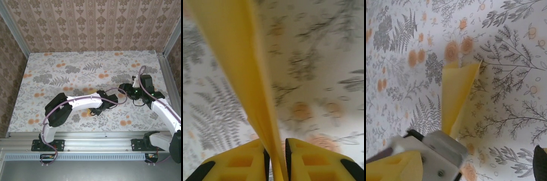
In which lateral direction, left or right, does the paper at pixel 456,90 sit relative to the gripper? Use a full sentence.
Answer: Relative to my fingers, the paper at pixel 456,90 is on my left.
